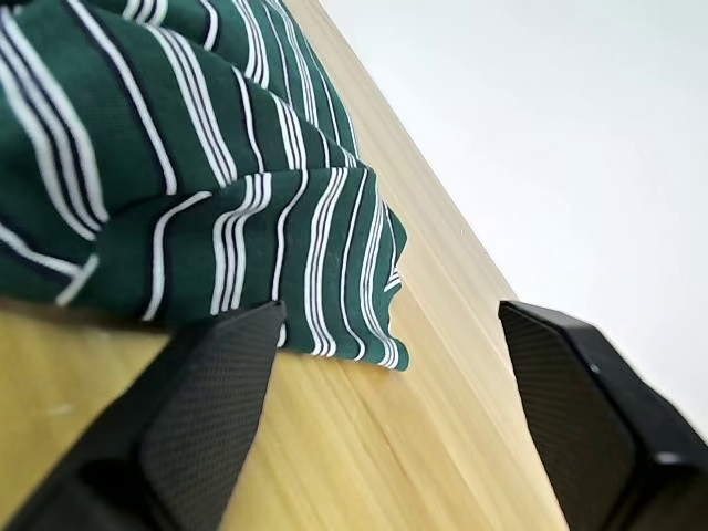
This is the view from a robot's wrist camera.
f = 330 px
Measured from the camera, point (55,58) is 8.5 centimetres away.
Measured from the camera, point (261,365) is 8.7 centimetres away.
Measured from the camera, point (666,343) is 51.6 centimetres away.
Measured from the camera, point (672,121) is 47.6 centimetres away.
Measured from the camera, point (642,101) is 48.7 centimetres away.
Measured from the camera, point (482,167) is 58.8 centimetres away.
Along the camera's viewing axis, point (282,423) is 12.6 centimetres out.
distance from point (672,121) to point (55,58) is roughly 68.1 centimetres
